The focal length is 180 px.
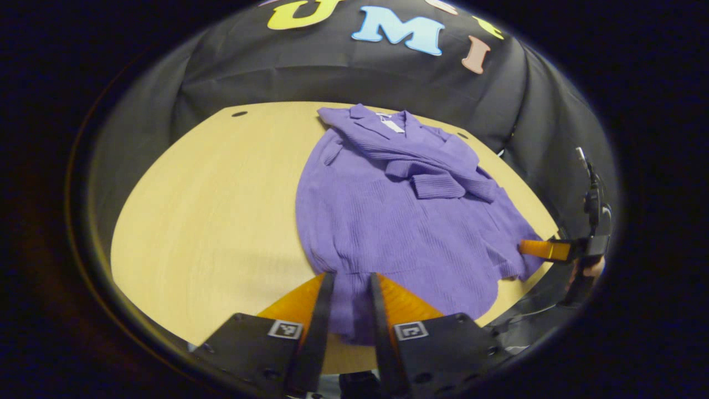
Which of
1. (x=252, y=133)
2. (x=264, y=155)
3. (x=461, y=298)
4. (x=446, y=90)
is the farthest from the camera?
(x=446, y=90)

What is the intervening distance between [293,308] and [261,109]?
0.726 m

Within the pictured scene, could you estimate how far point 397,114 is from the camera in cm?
59.5

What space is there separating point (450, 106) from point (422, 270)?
956mm

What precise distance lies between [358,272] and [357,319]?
61 mm

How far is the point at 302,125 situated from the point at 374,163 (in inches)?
10.26

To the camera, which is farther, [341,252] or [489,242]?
[489,242]

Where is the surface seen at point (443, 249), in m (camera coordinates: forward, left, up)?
(0.217, -0.125, -0.074)

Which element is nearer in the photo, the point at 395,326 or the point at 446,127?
the point at 395,326

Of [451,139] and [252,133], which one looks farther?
[451,139]

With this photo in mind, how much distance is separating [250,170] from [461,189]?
1.297ft

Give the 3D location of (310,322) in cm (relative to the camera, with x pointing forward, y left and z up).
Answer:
(7.3, 2.3, -7.3)

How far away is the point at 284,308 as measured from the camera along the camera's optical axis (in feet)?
0.275

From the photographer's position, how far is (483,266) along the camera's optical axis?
19.6 cm

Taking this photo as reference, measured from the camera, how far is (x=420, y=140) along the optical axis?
0.476 metres

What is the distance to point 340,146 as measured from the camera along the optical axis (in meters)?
0.354

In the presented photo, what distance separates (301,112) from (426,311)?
2.154ft

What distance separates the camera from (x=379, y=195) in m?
0.276

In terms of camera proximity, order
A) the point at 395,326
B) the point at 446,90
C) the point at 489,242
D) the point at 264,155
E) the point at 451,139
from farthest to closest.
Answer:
1. the point at 446,90
2. the point at 451,139
3. the point at 264,155
4. the point at 489,242
5. the point at 395,326

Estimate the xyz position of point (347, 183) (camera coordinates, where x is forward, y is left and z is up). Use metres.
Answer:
(0.285, 0.010, 0.036)

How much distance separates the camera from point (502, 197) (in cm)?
32.9

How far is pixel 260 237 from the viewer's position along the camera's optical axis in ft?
0.623

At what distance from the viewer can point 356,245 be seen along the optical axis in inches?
8.11
